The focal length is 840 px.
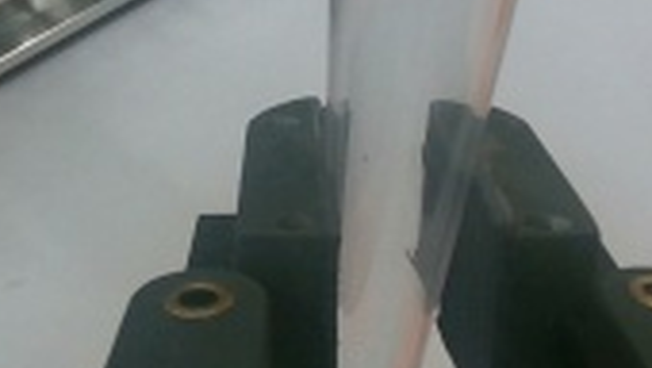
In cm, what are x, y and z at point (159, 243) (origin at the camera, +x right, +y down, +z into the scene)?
(-5.7, 2.0, 28.8)

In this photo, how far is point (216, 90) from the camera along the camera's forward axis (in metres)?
0.346

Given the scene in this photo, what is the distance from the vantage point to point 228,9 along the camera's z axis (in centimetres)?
39.1

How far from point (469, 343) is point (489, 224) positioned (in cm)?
1.4

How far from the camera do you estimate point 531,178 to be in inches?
3.39

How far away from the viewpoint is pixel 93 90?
14.13 inches

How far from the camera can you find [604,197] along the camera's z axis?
273mm

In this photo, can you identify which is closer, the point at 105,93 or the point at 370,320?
the point at 370,320

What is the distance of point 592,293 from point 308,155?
0.033 m

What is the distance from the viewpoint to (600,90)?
31.2cm

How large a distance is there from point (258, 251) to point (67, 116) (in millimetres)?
290

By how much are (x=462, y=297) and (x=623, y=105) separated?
238 mm

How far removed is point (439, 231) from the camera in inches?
3.23

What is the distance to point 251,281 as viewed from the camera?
0.076 meters

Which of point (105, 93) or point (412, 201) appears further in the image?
point (105, 93)

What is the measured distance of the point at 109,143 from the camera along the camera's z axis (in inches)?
13.05

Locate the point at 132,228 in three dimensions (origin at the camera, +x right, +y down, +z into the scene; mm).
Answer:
(-68, 16, 295)

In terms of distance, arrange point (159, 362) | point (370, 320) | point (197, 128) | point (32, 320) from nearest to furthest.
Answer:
1. point (159, 362)
2. point (370, 320)
3. point (32, 320)
4. point (197, 128)

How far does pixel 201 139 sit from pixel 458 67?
0.868ft

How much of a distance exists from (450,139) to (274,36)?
304 mm

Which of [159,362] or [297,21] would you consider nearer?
[159,362]

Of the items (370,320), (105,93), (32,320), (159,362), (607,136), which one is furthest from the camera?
(105,93)

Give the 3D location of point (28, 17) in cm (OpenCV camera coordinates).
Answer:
(-13.2, -7.4, 36.9)
